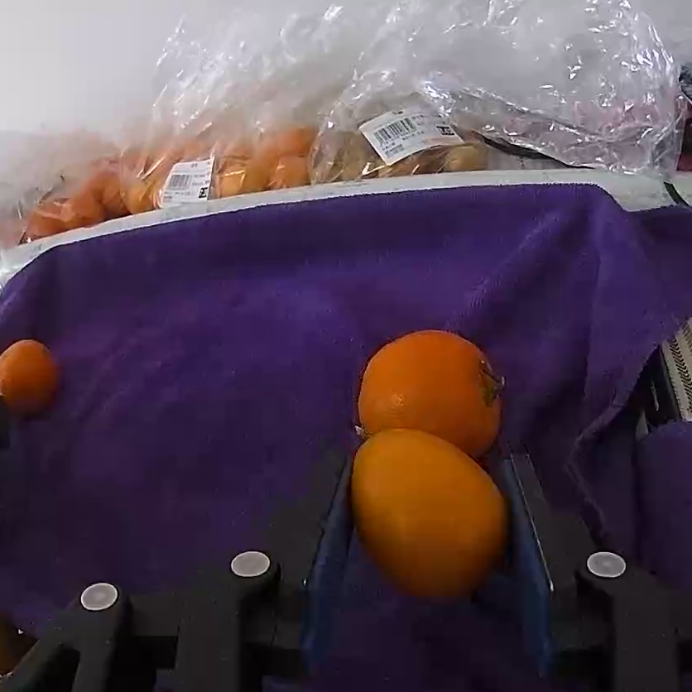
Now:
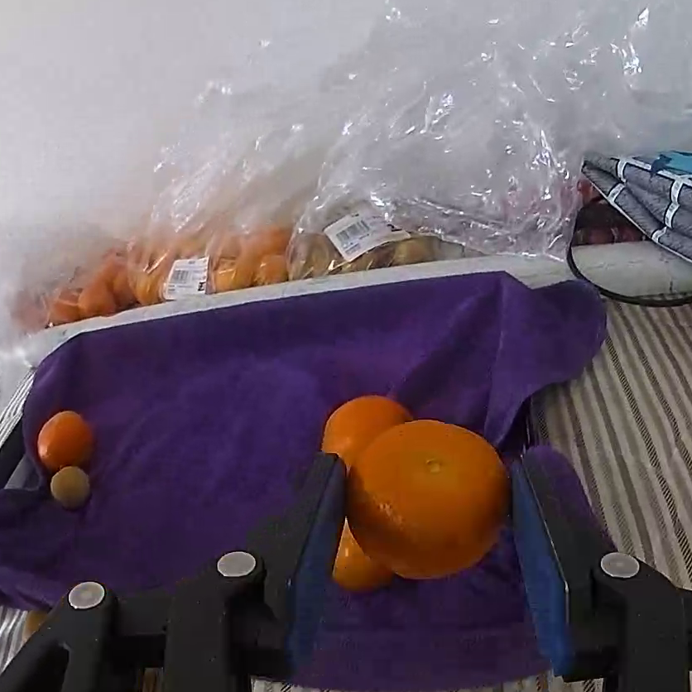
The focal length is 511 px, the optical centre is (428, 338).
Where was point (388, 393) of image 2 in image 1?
[449, 329]
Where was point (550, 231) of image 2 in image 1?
[654, 143]
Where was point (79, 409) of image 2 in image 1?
[44, 338]
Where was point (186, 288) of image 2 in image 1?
[185, 195]
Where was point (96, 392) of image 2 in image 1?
[66, 318]
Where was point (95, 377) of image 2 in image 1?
[66, 299]
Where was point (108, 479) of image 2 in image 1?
[76, 425]
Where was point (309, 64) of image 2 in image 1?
out of view
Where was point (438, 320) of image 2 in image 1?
[510, 239]
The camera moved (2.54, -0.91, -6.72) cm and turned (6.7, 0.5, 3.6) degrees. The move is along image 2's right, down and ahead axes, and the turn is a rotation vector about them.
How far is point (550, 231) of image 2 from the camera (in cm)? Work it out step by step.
Same point in image 1: (654, 143)
Lens distortion: too large to triangulate
Depth: about 28.2 cm
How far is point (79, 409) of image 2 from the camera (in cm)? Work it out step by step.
Same point in image 1: (44, 338)
Lens distortion: too large to triangulate
Depth: about 29.8 cm
